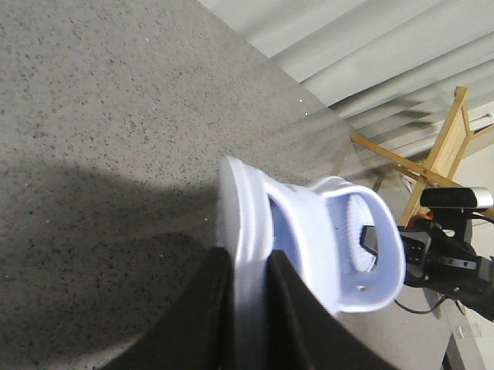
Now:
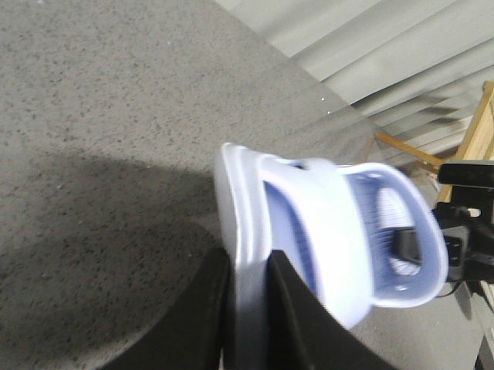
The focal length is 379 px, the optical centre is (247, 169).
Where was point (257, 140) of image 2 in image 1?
[234, 140]
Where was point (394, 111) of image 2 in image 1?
[371, 114]
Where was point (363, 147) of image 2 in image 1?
[339, 149]
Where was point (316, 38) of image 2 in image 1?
[296, 40]
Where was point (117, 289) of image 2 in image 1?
[85, 290]
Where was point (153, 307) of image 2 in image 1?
[122, 308]
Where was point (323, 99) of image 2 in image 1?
[301, 100]
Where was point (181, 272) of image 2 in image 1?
[152, 272]
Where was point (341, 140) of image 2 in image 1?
[318, 142]
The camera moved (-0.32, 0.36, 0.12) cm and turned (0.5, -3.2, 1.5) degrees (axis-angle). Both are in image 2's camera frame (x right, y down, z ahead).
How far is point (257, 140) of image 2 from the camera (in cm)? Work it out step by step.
Match in image 1: (234, 140)
Lens distortion: small
Without the rotation = (234, 140) rotated by (-0.5, 3.2, -1.5) degrees = (254, 143)
Disparity in x = 254 - 257 = -3 px, too small to triangulate
Depth ≈ 43.7 cm
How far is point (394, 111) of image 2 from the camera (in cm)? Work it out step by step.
Match in image 1: (371, 114)
Lens distortion: small
Without the rotation = (371, 114) rotated by (-0.5, 3.2, -1.5) degrees = (393, 113)
Disparity in y = 113 - 111 = 2 px, too small to triangulate
Depth ≈ 94.9 cm
